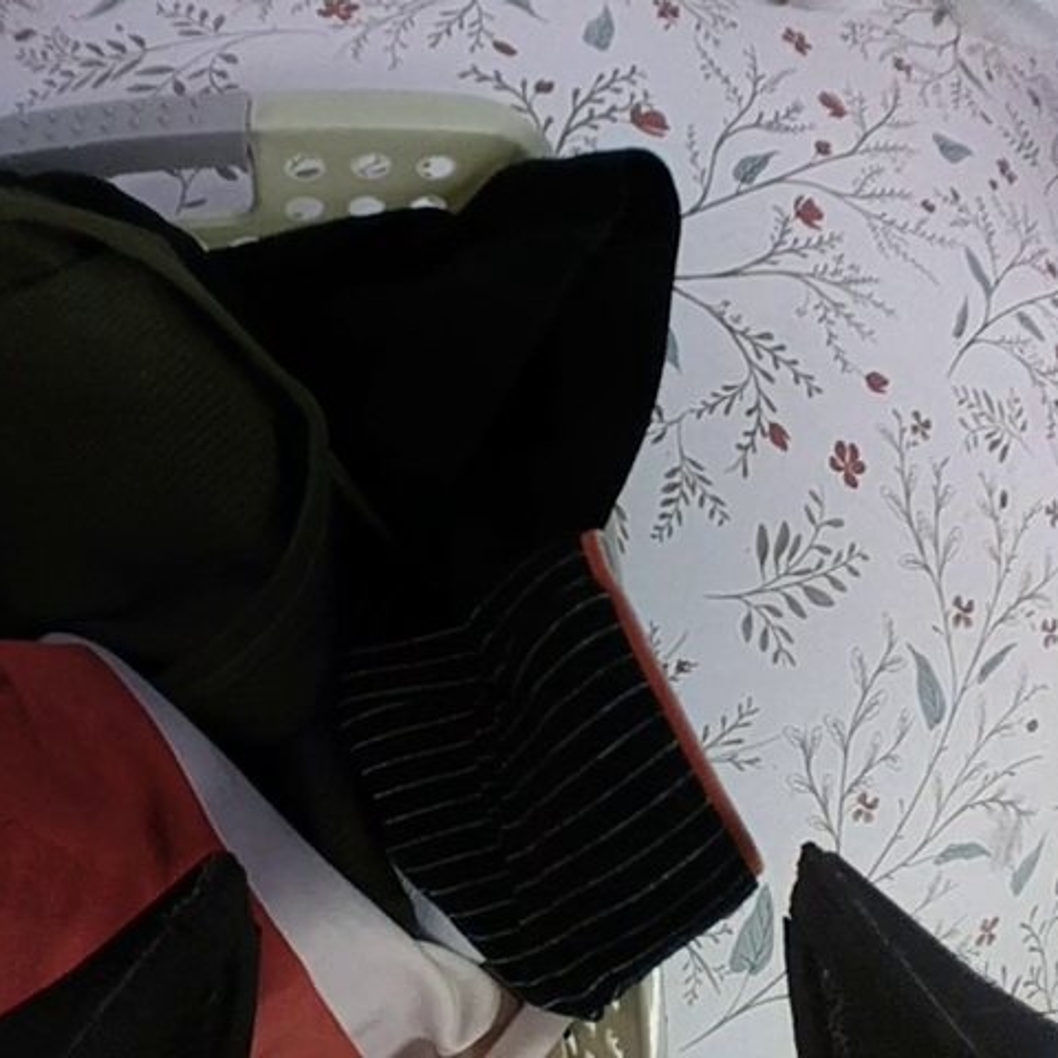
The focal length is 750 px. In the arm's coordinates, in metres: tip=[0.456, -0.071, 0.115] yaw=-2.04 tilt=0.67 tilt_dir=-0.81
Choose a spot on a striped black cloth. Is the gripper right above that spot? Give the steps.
Striped black cloth: at (543, 803)
Where the gripper would land: (481, 847)
Offset right in the image ≈ 0.009 m
Offset up in the image ≈ 0.008 m
Image right, in the arm's axes = (cos(yaw), sin(yaw)) = (cos(-2.04), sin(-2.04)) = (-0.452, -0.892)
Image up, in the arm's axes = (-sin(yaw), cos(yaw)) = (0.892, -0.452)
Move = offset right × image right + offset up × image up = 0.009 × (-0.452, -0.892) + 0.008 × (0.892, -0.452) = (0.003, -0.012) m
Goal = tip + move = (0.456, -0.071) + (0.003, -0.012) = (0.459, -0.083) m
Length of the move = √(0.003² + (-0.012)²) = 0.012 m
Lined up (within 0.02 m)? 0.012 < 0.02, so yes
